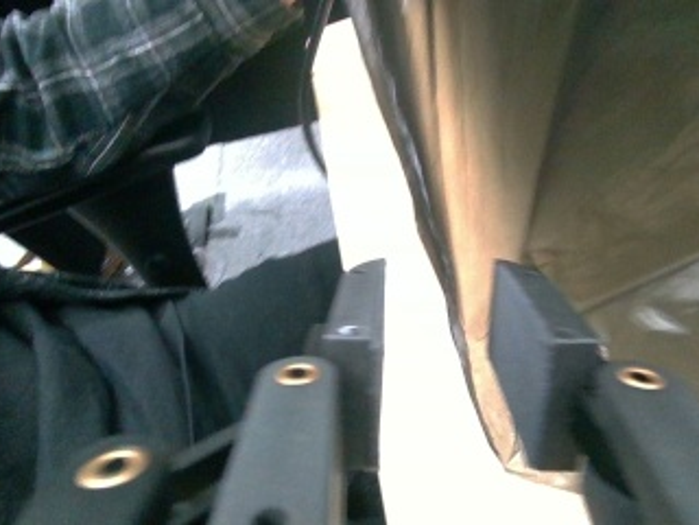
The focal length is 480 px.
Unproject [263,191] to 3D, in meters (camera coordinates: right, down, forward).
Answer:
(-0.269, -0.226, 1.543)

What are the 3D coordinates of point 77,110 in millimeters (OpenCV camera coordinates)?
(-184, -103, 339)

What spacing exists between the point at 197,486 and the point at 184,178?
177.3 centimetres

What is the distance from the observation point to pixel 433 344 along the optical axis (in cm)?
23.4

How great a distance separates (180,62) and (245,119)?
1.089m

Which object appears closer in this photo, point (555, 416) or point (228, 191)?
point (555, 416)

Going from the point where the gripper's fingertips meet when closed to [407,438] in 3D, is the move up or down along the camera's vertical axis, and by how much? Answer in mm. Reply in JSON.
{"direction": "down", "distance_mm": 71}

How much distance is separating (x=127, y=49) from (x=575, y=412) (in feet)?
1.145

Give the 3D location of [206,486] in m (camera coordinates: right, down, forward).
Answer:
(-0.019, 0.030, 0.066)

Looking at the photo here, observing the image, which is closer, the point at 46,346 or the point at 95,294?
the point at 46,346

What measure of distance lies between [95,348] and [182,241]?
20.1cm

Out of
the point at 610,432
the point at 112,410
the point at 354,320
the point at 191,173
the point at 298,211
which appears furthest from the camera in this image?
the point at 191,173

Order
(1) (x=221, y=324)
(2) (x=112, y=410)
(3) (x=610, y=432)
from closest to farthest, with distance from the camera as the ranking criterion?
(3) (x=610, y=432) → (2) (x=112, y=410) → (1) (x=221, y=324)

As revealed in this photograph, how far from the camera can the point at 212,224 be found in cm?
150.2

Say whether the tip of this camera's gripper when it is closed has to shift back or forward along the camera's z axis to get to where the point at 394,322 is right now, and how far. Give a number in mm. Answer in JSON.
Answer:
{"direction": "forward", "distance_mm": 139}

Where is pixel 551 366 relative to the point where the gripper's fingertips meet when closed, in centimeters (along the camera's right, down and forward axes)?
(1.1, 0.9, -4.2)

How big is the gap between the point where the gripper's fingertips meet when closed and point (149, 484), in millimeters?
72

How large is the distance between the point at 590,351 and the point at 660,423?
15 mm

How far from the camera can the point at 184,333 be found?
37.3 cm

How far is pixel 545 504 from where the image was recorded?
174 millimetres

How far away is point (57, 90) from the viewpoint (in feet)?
1.080

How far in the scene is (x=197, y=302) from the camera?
0.404 metres

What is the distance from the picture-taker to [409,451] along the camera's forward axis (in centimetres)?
20.4

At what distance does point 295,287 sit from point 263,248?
1.001 metres

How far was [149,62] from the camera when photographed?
328 mm

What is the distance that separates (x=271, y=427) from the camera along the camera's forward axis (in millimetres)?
60

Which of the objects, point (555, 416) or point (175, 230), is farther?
point (175, 230)
